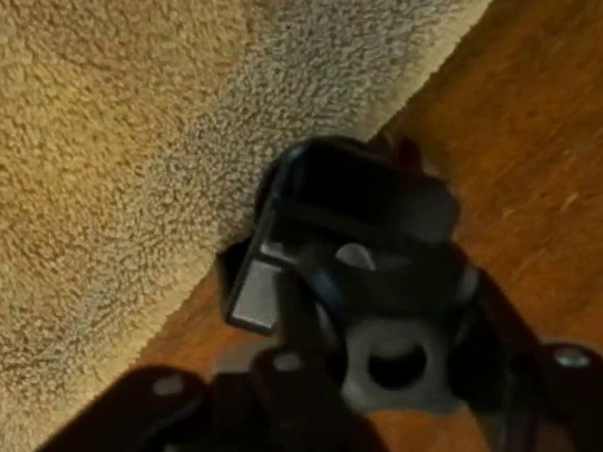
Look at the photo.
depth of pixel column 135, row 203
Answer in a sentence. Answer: From where the picture was taken, pixel column 135, row 203 is about 247 millimeters away.
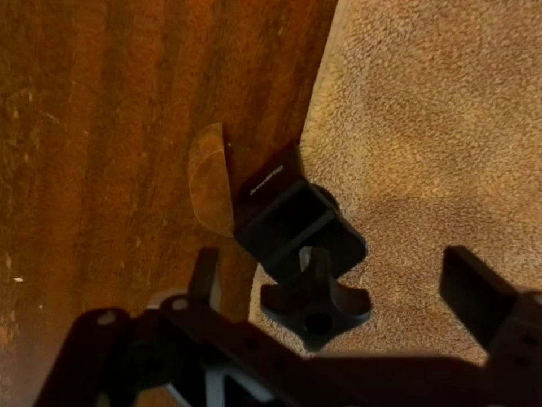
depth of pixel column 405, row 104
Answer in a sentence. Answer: From where the picture was taken, pixel column 405, row 104 is about 231 millimeters away.
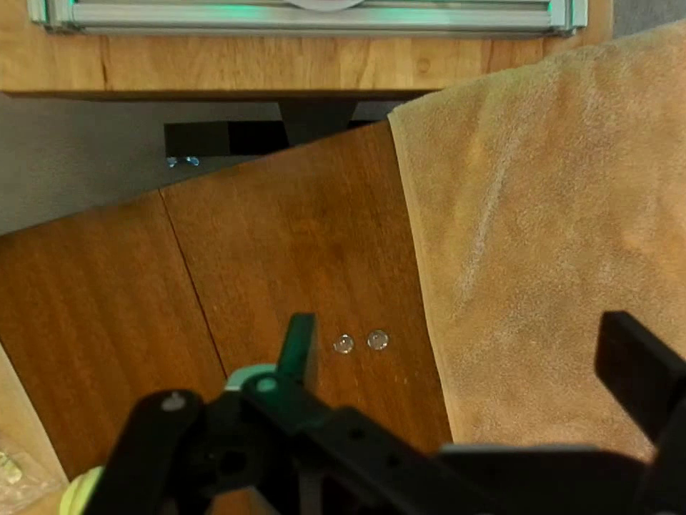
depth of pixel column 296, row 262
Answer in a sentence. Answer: From where the picture was taken, pixel column 296, row 262 is about 517 millimeters away.
